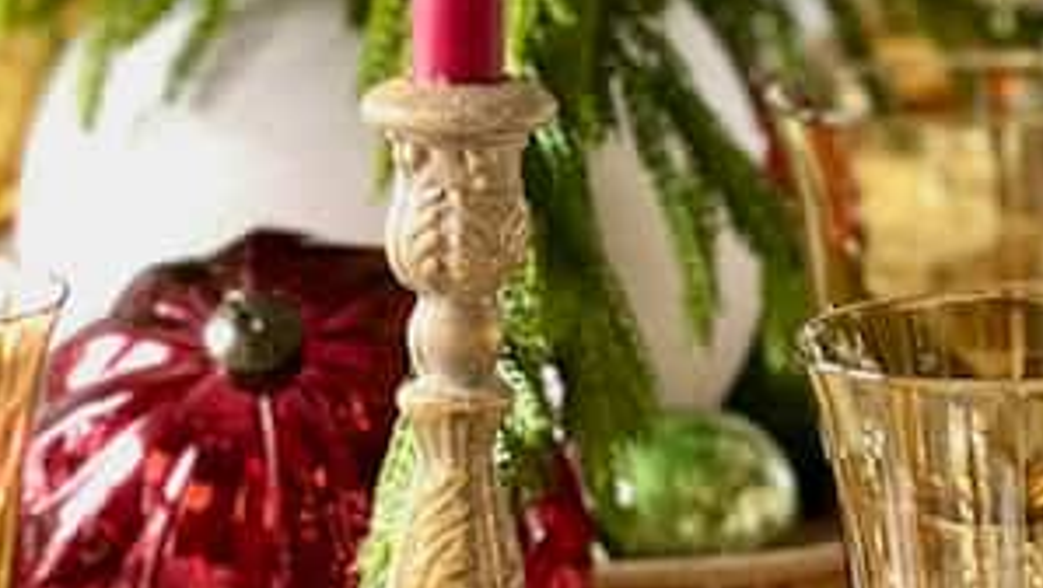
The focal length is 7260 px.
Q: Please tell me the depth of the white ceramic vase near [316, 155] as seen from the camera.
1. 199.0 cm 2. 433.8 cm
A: 1.
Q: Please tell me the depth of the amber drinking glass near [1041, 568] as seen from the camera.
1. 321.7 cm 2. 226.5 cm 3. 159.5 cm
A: 3.
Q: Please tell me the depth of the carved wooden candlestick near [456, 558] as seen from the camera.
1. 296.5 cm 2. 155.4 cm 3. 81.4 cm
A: 2.
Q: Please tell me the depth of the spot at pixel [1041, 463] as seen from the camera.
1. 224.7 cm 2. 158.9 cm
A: 2.
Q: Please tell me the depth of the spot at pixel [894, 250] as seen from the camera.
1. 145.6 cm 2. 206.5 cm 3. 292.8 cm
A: 2.
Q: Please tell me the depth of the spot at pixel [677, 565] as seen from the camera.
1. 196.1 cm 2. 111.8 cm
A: 1.
